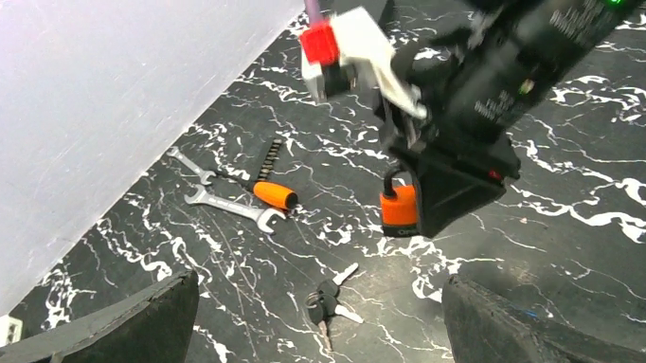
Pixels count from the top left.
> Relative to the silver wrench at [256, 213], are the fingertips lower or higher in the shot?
Lower.
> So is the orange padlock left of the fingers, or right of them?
Right.
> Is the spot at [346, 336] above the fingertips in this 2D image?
No.
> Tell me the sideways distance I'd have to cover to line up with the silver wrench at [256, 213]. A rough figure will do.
Left 9 cm.
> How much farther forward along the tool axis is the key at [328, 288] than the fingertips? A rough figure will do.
Approximately 16 cm.
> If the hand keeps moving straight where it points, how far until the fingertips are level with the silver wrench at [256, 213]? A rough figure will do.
Approximately 28 cm.
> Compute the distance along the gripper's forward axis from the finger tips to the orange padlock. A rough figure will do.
Approximately 14 cm.
